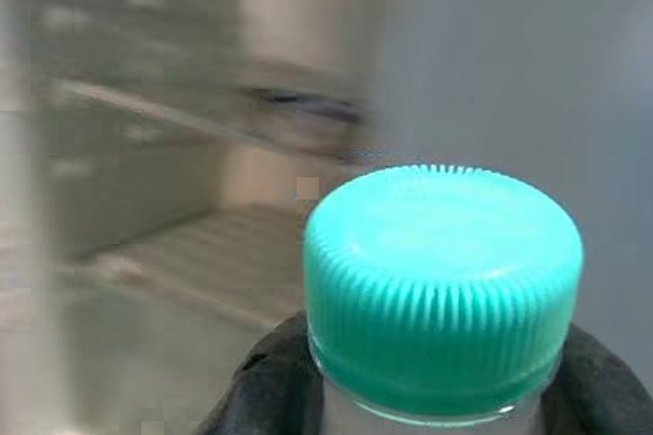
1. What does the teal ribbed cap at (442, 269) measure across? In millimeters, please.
Maybe 32 mm.
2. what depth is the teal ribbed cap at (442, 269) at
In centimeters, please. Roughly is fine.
6 cm or so.
